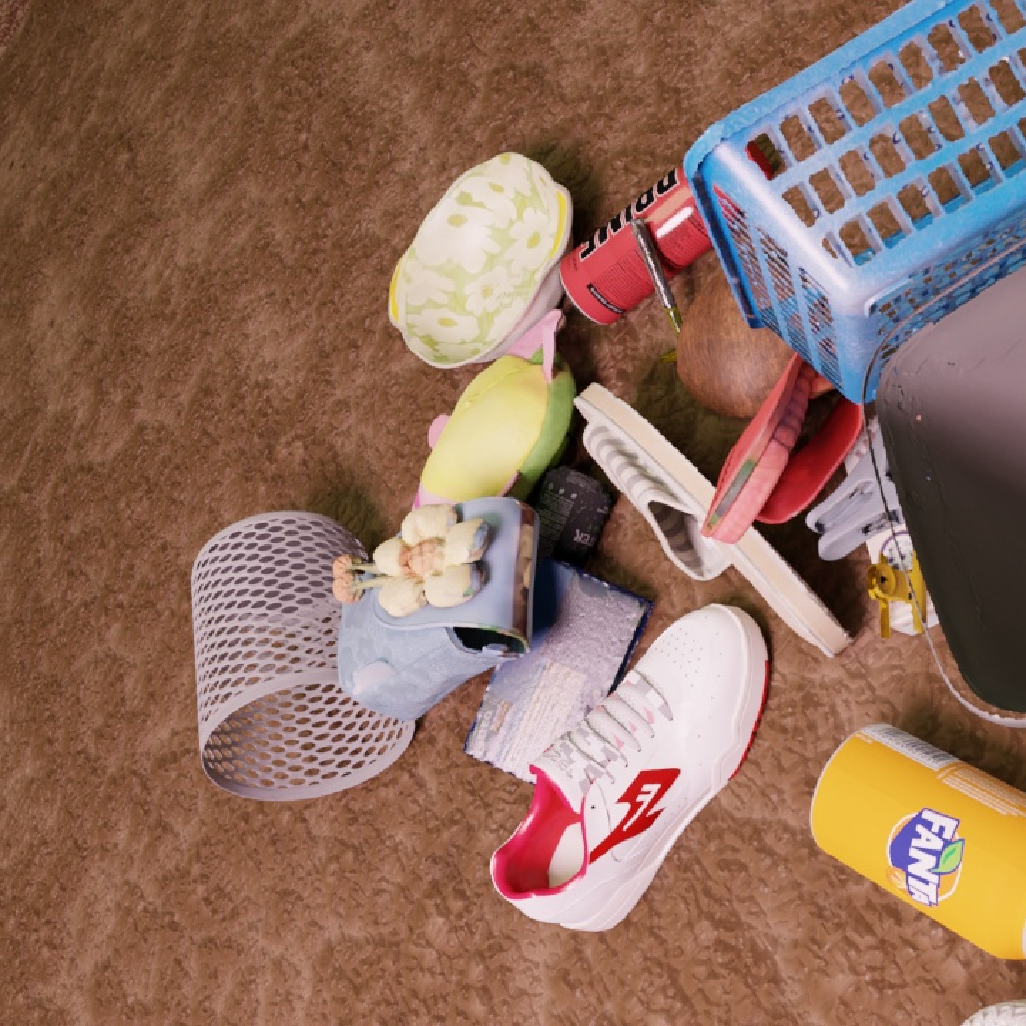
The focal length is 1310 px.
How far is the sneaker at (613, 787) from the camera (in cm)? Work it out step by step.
Opposite edges: (751, 616), (524, 915)
Actual size across the line of sight ~ 23.8 cm
Size in pixels = sqrt((751 - 524)**2 + (915 - 616)**2) = 375 px
Depth = focal length * actual size / size in pixels = 1310 * 23.8 / 375 = 83.1 cm
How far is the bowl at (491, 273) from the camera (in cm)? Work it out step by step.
Opposite edges: (564, 185), (410, 351)
Actual size across the line of sight ~ 18.9 cm
Size in pixels = sqrt((564 - 410)**2 + (351 - 185)**2) = 226 px
Depth = focal length * actual size / size in pixels = 1310 * 18.9 / 226 = 109.6 cm
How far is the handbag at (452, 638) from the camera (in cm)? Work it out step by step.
Opposite edges: (340, 688), (535, 516)
Actual size across the line of sight ~ 17.9 cm
Size in pixels = sqrt((535 - 340)**2 + (688 - 516)**2) = 260 px
Depth = focal length * actual size / size in pixels = 1310 * 17.9 / 260 = 90.2 cm
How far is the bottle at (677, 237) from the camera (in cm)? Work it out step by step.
Opposite edges: (574, 304), (773, 144)
Actual size across the line of sight ~ 19.0 cm
Size in pixels = sqrt((773 - 574)**2 + (304 - 144)**2) = 255 px
Depth = focal length * actual size / size in pixels = 1310 * 19.0 / 255 = 97.6 cm
